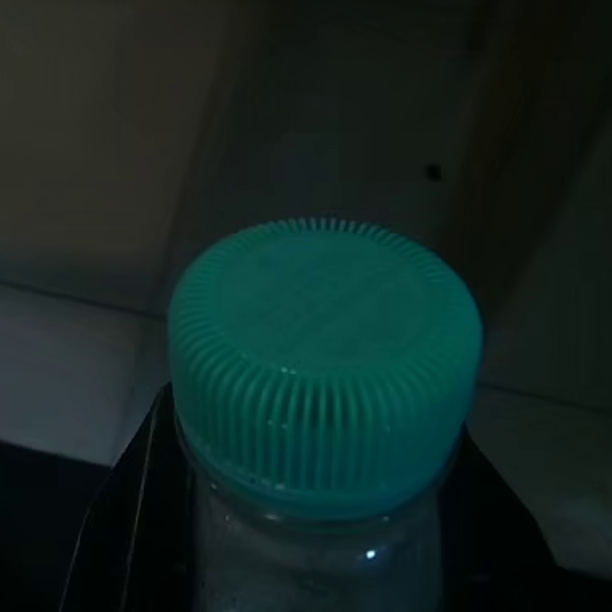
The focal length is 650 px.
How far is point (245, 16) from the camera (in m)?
0.785
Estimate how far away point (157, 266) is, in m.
0.619
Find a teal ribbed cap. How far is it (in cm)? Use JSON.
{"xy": [326, 334], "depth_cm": 6.4}
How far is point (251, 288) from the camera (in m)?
0.069
